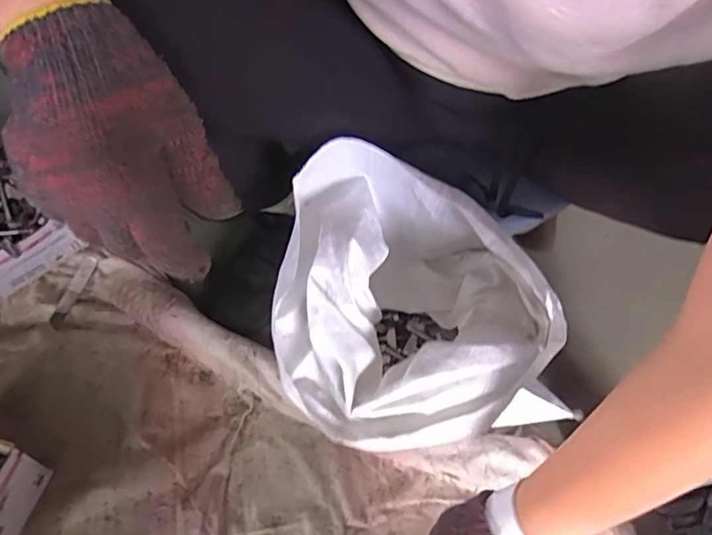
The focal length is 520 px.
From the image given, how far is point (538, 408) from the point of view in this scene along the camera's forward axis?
559 millimetres

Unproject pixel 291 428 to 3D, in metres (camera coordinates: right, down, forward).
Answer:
(-0.072, 0.179, 0.587)

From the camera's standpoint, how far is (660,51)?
258 mm

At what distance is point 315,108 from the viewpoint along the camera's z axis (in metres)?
0.48

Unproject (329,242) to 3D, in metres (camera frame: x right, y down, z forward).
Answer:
(-0.021, -0.020, 0.416)

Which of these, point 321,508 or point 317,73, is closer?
point 317,73

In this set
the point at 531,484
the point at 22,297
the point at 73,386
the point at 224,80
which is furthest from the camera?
the point at 22,297

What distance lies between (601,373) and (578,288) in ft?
0.36

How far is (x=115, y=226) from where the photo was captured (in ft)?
0.87

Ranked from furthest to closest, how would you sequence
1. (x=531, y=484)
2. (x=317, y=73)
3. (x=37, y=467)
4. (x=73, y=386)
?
1. (x=73, y=386)
2. (x=37, y=467)
3. (x=317, y=73)
4. (x=531, y=484)

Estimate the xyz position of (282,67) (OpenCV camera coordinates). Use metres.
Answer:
(-0.063, -0.172, 0.450)

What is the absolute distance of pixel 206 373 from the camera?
2.024ft

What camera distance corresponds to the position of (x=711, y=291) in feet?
0.85

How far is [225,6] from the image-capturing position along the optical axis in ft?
1.31

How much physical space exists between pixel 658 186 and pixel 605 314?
29.5cm

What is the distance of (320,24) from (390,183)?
16.1 cm

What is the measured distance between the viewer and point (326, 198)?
0.51m

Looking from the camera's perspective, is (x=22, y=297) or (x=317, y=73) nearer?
(x=317, y=73)

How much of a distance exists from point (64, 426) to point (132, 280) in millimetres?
182

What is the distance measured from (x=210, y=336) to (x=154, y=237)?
0.36 metres

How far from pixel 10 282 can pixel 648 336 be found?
77.8 centimetres

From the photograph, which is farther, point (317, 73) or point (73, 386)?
point (73, 386)

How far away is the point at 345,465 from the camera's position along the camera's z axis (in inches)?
22.31
